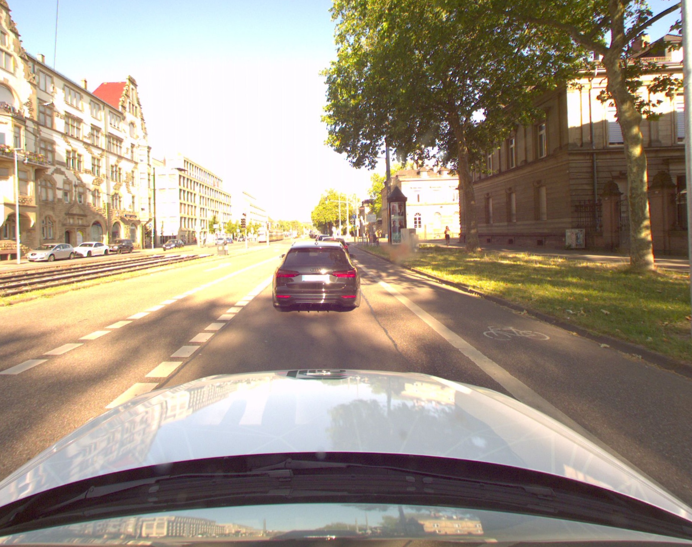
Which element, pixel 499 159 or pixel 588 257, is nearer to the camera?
pixel 588 257

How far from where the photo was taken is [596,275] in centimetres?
1029

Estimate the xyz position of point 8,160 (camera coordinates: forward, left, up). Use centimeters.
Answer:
(2557, 2702, 884)

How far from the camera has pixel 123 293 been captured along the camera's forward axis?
9.28 metres

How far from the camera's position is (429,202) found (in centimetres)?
6342

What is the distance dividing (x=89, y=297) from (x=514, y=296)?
10.2 m

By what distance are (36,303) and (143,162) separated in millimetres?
49827

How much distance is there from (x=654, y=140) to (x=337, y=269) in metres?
22.9

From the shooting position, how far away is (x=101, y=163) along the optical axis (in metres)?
40.1

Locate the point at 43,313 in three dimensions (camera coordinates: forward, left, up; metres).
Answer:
(6.89, 6.16, -0.80)

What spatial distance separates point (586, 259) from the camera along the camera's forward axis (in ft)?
48.7

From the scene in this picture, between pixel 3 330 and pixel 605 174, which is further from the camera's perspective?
pixel 605 174

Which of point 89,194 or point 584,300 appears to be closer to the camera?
point 584,300

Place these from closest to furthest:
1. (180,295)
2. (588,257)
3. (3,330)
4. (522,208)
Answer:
(3,330), (180,295), (588,257), (522,208)

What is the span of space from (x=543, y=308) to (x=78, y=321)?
854 cm

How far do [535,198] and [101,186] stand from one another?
1777 inches

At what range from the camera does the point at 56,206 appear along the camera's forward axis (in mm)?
33021

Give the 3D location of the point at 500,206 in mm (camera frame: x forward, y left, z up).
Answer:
(28480, -11682, 5231)

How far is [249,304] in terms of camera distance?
8161 mm

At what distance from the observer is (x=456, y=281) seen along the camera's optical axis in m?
11.2

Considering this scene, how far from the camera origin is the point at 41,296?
844 cm

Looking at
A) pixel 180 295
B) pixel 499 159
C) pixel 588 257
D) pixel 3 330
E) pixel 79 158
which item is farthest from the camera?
pixel 79 158

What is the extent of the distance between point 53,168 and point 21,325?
3696 cm
